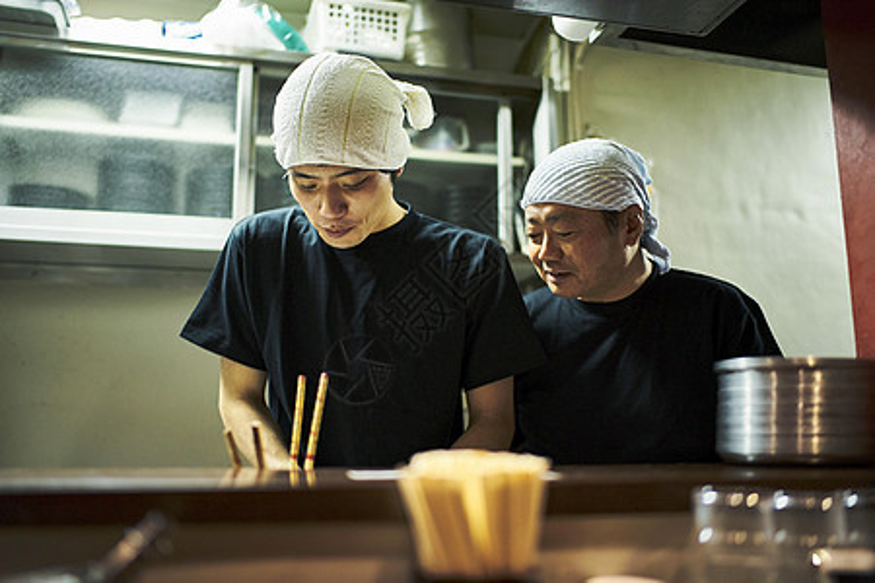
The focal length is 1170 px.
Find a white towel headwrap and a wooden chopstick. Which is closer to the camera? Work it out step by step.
White towel headwrap: pixel (347, 115), depth ≈ 189.6 cm
Wooden chopstick: pixel (315, 422), depth ≈ 166.8 cm
Compare the depths: 166.8 < 189.6
Closer to the camera: wooden chopstick
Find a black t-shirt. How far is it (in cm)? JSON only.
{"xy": [366, 329], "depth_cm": 196.4}
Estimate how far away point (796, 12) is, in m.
2.043
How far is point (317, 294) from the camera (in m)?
1.984
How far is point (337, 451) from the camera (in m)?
1.965
